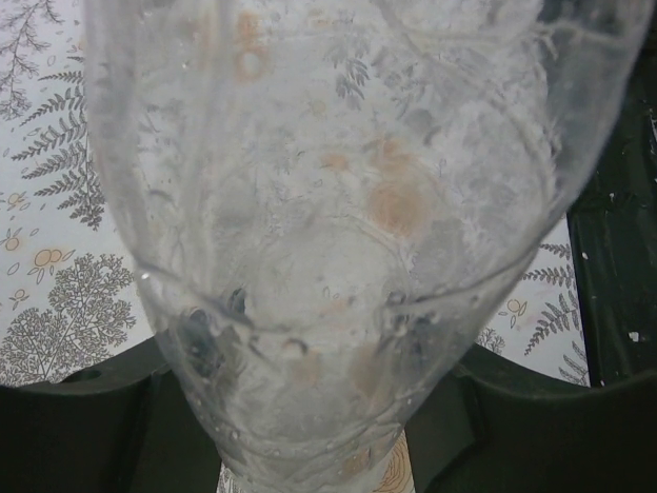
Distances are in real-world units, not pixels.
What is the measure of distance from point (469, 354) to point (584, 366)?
0.179 m

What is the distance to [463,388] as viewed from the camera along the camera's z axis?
0.248ft

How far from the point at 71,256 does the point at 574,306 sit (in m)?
0.303

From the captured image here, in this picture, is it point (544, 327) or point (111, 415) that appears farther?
point (544, 327)

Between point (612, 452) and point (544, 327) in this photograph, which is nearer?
point (612, 452)

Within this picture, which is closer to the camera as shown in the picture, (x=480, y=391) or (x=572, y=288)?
(x=480, y=391)

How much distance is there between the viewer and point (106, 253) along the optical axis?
25.1 cm

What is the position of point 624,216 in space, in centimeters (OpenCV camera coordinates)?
(19.1, -1.9, 26.8)

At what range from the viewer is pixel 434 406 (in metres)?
0.092

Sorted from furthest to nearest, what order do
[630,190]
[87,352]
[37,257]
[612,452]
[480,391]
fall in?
[630,190] → [37,257] → [87,352] → [480,391] → [612,452]

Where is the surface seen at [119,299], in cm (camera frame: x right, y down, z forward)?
(-12.3, 3.1, 23.9)

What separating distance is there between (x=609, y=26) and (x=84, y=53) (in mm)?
407

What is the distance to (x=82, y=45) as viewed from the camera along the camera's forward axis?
1.052 ft

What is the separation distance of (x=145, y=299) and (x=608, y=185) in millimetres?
305

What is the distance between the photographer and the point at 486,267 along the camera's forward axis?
0.803ft

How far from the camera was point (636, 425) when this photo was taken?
39mm

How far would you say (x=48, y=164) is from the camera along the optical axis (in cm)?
27.6

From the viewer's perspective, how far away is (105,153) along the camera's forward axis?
28.0cm

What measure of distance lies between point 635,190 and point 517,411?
287mm

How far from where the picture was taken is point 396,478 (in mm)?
204

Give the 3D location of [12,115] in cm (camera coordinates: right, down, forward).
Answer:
(-23.0, -9.5, 29.3)

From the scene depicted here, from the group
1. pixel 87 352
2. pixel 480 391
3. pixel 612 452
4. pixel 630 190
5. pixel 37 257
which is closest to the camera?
pixel 612 452

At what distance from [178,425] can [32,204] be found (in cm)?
24.9
